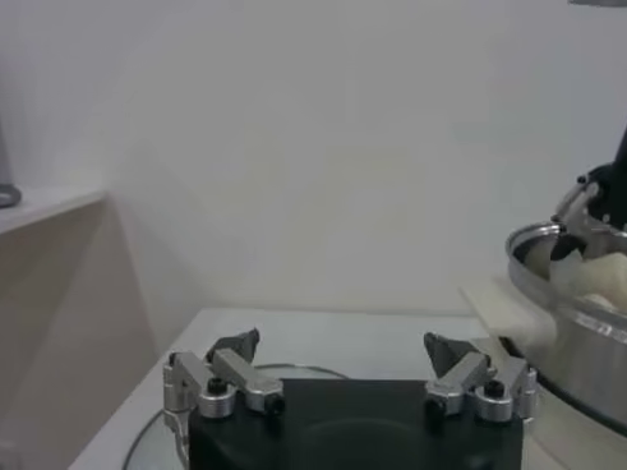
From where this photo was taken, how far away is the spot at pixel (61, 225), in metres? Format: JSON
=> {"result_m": 0.726}
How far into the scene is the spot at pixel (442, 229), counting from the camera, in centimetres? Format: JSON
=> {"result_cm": 64.4}
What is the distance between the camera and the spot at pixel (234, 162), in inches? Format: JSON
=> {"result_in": 25.9}
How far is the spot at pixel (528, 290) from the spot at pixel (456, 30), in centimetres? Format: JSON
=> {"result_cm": 41.6}
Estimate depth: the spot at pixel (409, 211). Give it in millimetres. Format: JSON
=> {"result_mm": 643}
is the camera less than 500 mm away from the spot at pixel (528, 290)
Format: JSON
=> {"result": true}
